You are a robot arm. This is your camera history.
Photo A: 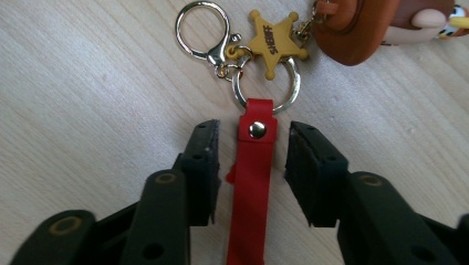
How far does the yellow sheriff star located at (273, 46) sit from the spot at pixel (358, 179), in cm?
6.3 centimeters or so.
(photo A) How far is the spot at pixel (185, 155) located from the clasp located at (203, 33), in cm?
Roughly 5.8 centimeters in a straight line.
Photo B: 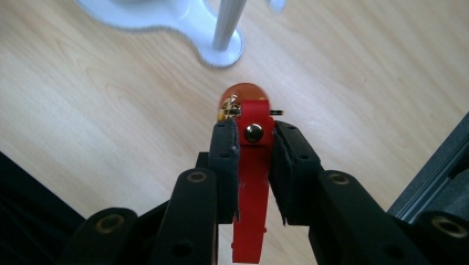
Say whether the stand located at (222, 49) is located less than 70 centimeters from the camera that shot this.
yes
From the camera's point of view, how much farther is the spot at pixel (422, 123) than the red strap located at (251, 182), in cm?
Just about 25.3 centimeters.
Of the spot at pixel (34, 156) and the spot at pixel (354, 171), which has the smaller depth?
The spot at pixel (34, 156) sits closer.
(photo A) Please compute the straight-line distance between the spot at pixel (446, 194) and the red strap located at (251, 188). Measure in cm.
11.0 centimeters
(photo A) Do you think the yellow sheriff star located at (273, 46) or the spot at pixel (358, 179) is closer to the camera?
The nearer one is the spot at pixel (358, 179).
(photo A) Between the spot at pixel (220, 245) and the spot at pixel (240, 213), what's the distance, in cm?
Roughly 4.1 centimeters in a straight line.
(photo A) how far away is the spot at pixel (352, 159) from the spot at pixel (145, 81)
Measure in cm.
Close to 10.4 centimeters.
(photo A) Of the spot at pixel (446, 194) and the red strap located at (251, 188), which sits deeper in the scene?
Probably the spot at pixel (446, 194).
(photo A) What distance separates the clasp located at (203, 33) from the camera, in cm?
Looks like 10.3 centimeters.
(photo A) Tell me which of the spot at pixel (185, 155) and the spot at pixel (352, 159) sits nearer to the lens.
The spot at pixel (185, 155), by the look of it.
